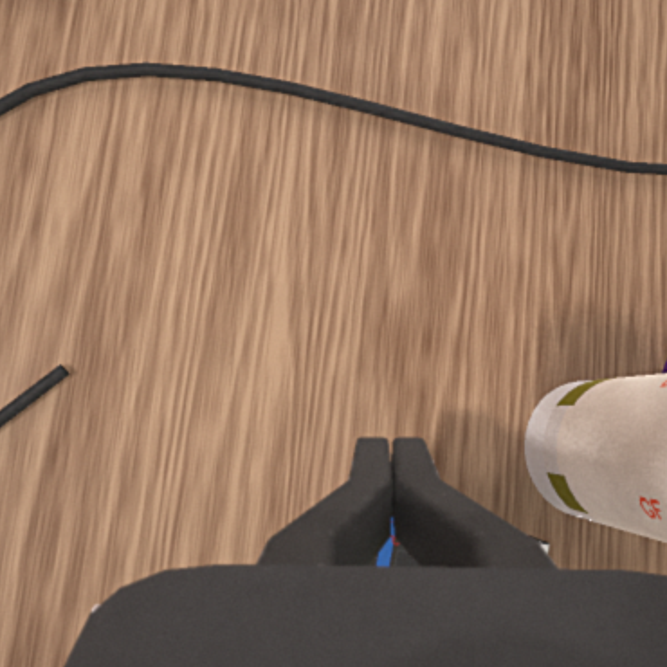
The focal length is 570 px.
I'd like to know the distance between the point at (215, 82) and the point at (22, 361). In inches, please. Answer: 5.5 inches
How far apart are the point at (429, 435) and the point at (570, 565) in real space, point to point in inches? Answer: 3.4 inches
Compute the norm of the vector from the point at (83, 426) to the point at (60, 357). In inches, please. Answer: 1.1 inches
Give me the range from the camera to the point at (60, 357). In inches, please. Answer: 8.6 inches
